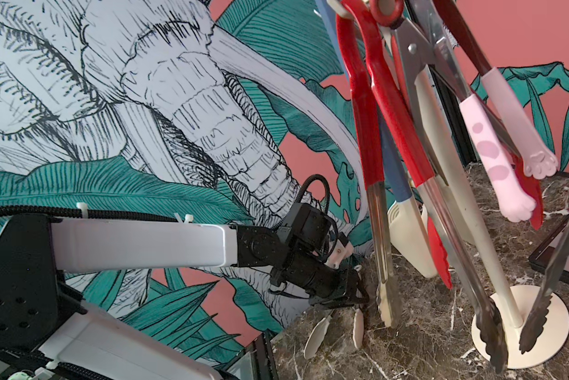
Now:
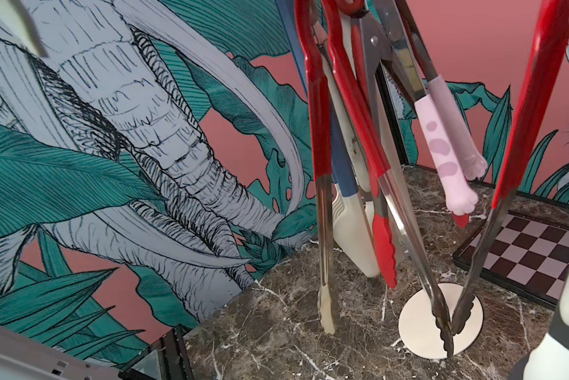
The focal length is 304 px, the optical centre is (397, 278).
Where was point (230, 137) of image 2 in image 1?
[304, 156]
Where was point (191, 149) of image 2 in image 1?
[272, 172]
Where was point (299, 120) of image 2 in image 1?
hidden
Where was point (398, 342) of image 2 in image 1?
[469, 354]
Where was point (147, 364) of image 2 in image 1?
[243, 365]
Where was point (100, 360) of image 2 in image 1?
[208, 360]
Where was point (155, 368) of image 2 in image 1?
[248, 369]
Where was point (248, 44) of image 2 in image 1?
[317, 67]
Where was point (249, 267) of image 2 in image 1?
hidden
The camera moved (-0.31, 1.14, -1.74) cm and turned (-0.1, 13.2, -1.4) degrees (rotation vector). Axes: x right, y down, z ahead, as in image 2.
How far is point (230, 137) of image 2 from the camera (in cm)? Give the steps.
In image 1: (304, 156)
Lens distortion: small, but non-square pixels can throw off triangulation
Depth by eye ≈ 64.4 cm
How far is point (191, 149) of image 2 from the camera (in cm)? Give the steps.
In image 1: (272, 172)
Lens distortion: small, but non-square pixels can throw off triangulation
Depth by eye ≈ 61.0 cm
